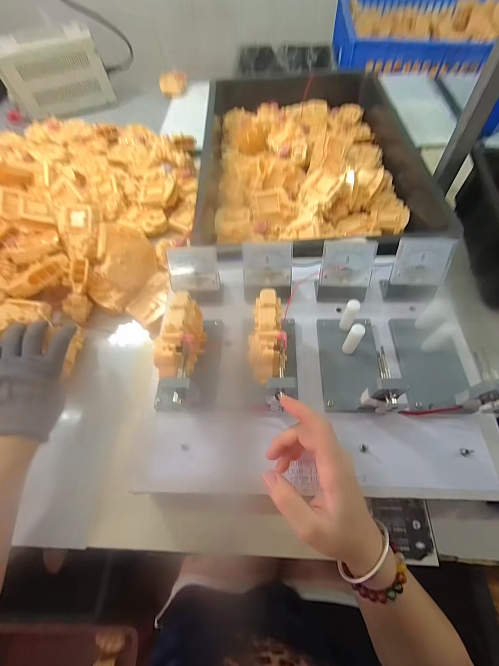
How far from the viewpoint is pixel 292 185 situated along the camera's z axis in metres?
0.538

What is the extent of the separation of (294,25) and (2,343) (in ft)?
7.449

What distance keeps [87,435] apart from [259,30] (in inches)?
92.37

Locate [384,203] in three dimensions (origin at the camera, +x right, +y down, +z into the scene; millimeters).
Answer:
(262, -249, 515)

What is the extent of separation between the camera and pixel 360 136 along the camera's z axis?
62.8cm

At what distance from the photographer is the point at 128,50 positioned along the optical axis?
2.727ft

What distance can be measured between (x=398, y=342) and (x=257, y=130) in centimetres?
55.3

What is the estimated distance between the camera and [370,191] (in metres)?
0.505

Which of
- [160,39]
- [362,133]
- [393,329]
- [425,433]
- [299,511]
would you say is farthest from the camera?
[160,39]

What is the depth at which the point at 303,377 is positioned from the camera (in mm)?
336

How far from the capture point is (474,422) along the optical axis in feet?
0.947

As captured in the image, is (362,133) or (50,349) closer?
(50,349)

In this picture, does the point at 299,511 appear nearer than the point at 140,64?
Yes

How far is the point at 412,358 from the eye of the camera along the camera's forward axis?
0.321m

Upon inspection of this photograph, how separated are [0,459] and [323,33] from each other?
93.68 inches

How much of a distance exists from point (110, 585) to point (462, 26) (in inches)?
86.89

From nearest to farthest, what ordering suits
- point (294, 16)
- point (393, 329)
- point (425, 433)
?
point (425, 433)
point (393, 329)
point (294, 16)

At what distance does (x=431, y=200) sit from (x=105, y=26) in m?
0.992

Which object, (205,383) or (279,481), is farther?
(205,383)

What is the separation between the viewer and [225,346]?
0.359m

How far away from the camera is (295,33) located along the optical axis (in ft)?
5.300

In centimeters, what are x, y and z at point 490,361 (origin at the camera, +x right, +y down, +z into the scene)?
(39.8, 4.7, 43.2)

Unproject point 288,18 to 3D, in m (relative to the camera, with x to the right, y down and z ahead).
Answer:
(0.231, -1.821, 1.579)
